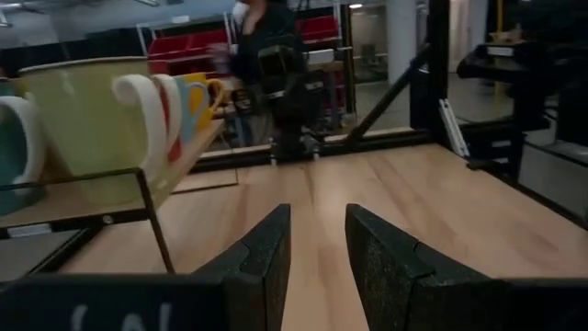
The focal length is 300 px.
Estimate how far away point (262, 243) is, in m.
0.074
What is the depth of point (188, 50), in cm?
441.5
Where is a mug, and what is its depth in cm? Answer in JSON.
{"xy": [95, 95], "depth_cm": 23.2}
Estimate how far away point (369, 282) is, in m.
0.083
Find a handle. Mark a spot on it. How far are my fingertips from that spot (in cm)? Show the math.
Where the fingertips would meet: at (323, 220), depth ≈ 11.0 cm
Handle: at (133, 88), depth ≈ 23.2 cm
Forward = object depth - fingertip depth = 23.2 - 11.0 = 12.2 cm
Right of the fingertips ≈ -13.8 cm
Down from the fingertips ≈ -8.2 cm
Straight-line distance = √(forward² + right² + down²) = √(12.2² + (-13.8)² + (-8.2)²) = 20.2 cm
